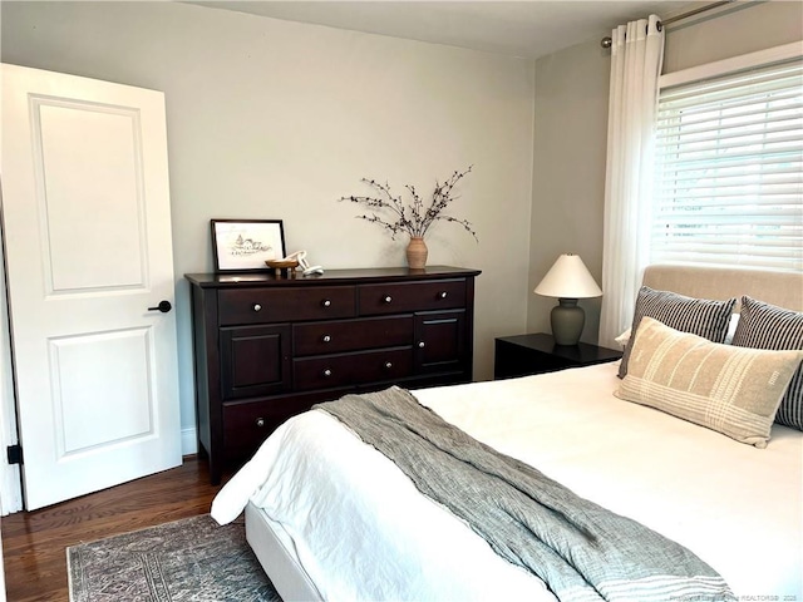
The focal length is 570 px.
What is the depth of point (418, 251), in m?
3.678
